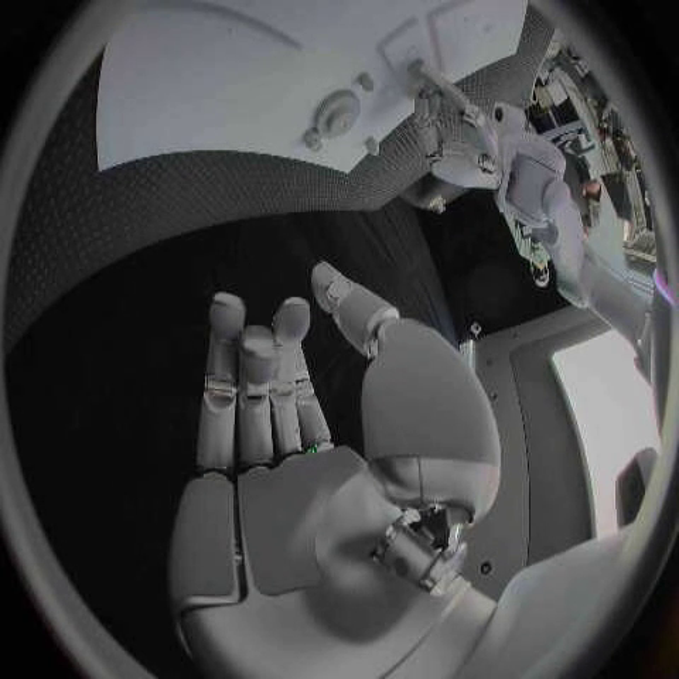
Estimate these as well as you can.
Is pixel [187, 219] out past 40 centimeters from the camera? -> no
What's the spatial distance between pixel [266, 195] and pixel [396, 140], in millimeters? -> approximately 284 millimeters
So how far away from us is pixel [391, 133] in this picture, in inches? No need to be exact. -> approximately 11 inches
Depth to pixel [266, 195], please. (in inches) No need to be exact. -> approximately 11 inches
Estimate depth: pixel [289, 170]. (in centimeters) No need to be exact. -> approximately 25 centimeters
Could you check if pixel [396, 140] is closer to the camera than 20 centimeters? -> no
